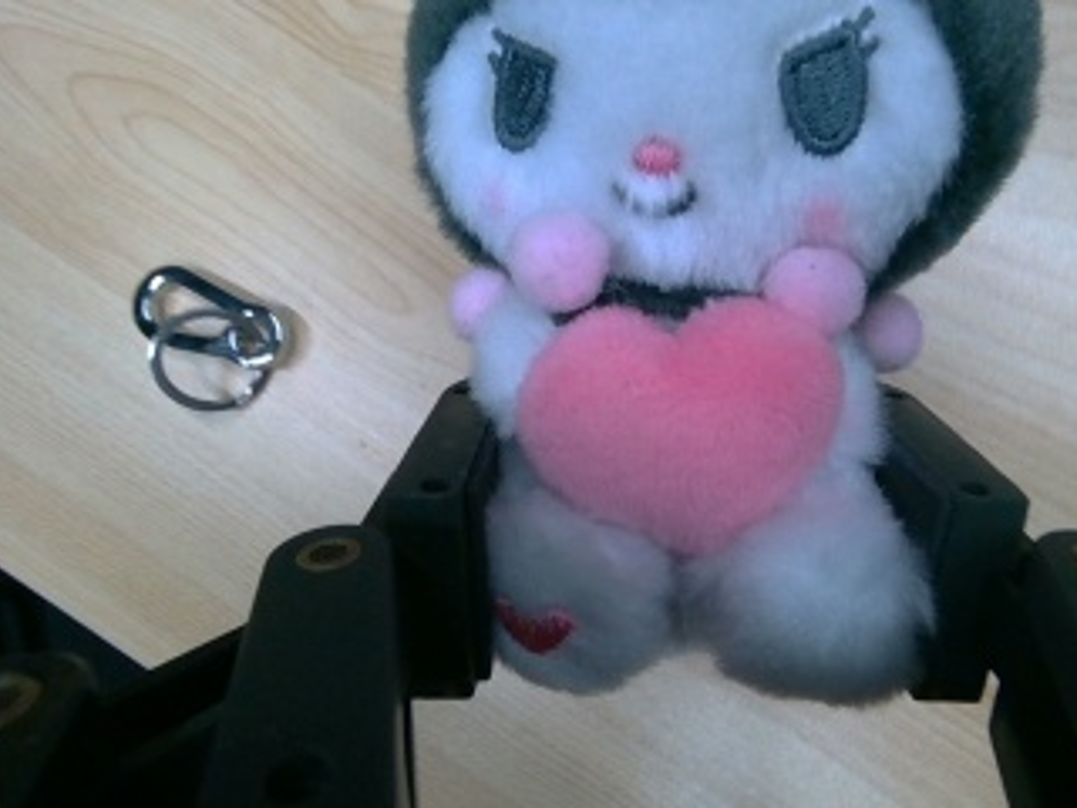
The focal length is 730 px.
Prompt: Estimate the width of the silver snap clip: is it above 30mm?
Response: yes

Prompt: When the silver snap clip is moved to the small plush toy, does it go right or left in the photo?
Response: right

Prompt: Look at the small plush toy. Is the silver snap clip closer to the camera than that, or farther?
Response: farther

